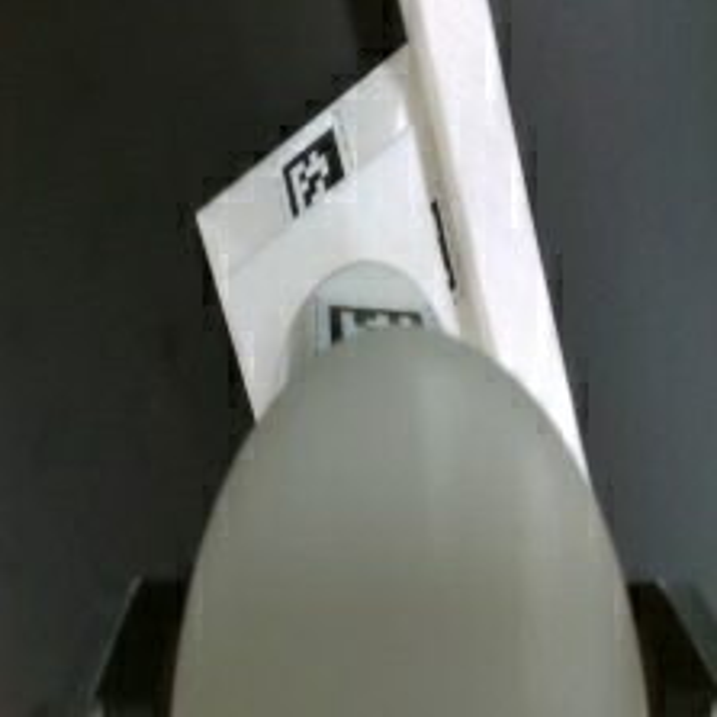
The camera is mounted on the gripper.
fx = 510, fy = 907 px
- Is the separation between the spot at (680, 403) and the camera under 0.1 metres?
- No
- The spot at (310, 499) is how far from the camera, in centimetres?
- About 6.9 centimetres
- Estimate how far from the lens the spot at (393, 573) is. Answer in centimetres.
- About 6.5 centimetres
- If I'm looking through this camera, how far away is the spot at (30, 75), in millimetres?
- About 184 millimetres
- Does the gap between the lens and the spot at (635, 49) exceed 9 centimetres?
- Yes
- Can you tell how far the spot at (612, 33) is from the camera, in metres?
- About 0.193 metres
